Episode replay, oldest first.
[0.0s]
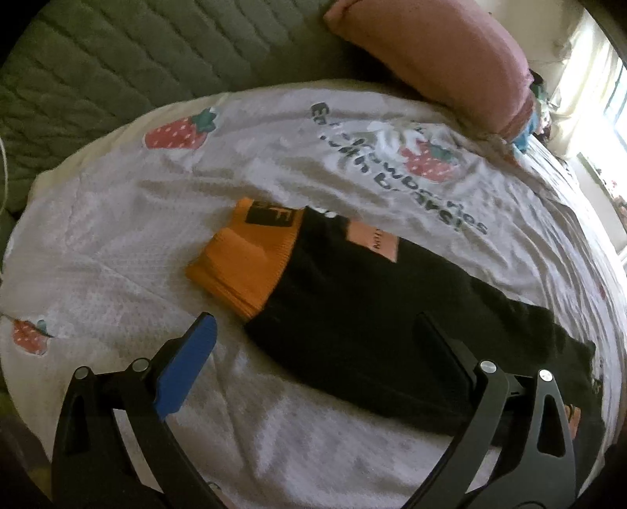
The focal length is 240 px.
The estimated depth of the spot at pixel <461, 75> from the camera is 29.0 cm.
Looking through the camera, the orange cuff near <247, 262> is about 13.7 cm away.
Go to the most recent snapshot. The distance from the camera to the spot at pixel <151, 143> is 18.0 cm.
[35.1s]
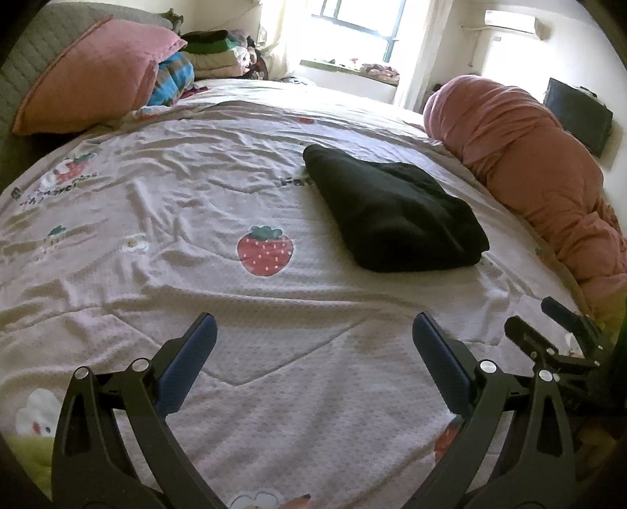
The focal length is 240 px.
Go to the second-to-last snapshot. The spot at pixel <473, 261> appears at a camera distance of 19.6 cm.
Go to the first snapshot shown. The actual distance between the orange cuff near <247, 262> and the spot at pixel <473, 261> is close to 20.1 cm.
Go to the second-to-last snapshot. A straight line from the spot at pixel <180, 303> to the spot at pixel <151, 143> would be 16.6 cm long.
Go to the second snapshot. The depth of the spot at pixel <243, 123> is 51.1 cm.
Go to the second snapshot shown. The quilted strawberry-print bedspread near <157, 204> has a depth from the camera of 26.0 cm.
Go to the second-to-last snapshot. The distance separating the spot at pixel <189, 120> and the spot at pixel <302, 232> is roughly 17.2 cm.
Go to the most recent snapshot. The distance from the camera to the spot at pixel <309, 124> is 59.2 cm.
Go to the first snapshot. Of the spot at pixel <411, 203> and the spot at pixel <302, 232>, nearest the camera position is the spot at pixel <302, 232>.
